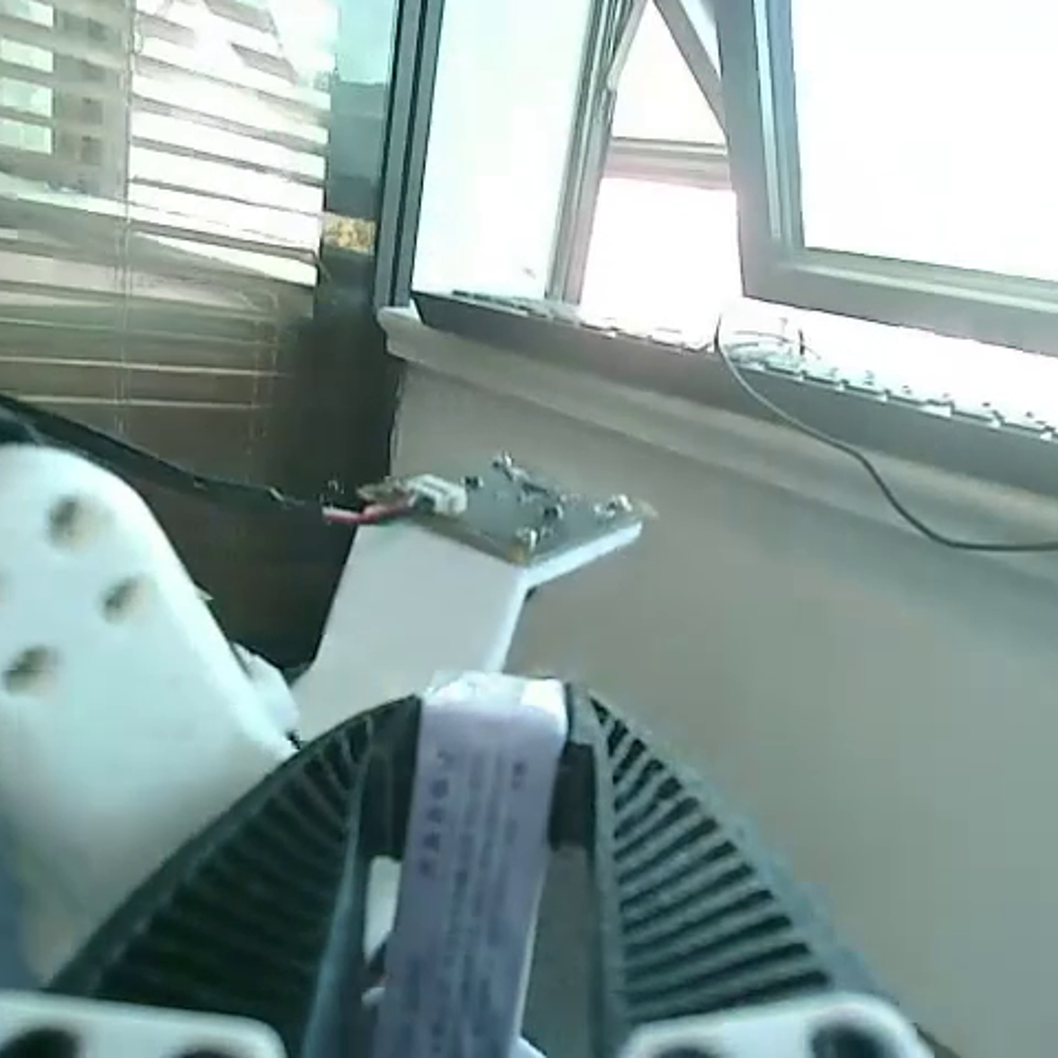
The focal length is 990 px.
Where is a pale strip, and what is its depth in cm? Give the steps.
Location: (468, 884)
Endpoints: (402, 861), (544, 882)
Span in the image = sqrt((544 - 402)**2 + (882 - 861)**2) = 144 px
Physical span ~ 1.6 cm
Distance from the camera = focal length * physical span / span in the image = 990 * 1.6 / 144 = 11.0 cm
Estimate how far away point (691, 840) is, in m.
0.10
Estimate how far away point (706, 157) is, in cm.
115.4
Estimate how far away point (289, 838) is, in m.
0.10
